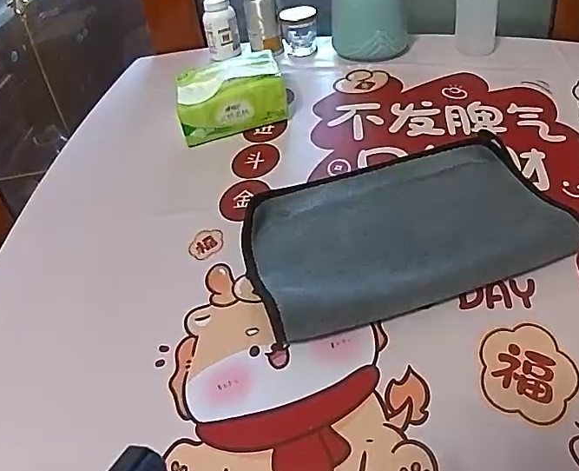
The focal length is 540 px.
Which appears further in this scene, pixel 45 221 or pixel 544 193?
pixel 45 221

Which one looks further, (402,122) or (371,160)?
(402,122)

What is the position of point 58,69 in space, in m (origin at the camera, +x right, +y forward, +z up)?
(-0.494, 1.019, 0.355)

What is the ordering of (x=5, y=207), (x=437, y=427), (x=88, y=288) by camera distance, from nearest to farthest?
(x=437, y=427) → (x=88, y=288) → (x=5, y=207)

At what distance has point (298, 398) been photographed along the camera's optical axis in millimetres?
396

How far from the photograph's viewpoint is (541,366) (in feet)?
1.23

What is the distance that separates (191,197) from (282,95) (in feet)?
0.55

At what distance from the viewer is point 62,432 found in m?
0.41

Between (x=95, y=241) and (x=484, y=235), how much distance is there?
407mm

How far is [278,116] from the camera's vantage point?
65.9 cm

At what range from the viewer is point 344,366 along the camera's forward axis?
1.343ft

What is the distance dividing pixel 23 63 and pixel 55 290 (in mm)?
729

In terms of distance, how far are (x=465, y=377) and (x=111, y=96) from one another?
0.69 m

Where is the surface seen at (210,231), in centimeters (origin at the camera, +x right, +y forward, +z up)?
(-8.1, 54.6, 0.5)

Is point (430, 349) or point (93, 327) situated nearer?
point (430, 349)

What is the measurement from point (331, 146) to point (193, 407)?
1.121 feet

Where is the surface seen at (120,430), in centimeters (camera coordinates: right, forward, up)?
(-14.3, 40.1, -15.2)

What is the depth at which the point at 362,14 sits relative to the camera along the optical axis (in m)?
0.70

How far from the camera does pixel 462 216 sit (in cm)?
48.4

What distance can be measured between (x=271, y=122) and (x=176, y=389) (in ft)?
1.20

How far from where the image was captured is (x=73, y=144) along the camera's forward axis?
73.3cm

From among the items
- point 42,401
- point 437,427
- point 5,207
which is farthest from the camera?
point 5,207

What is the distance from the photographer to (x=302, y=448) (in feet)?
1.20
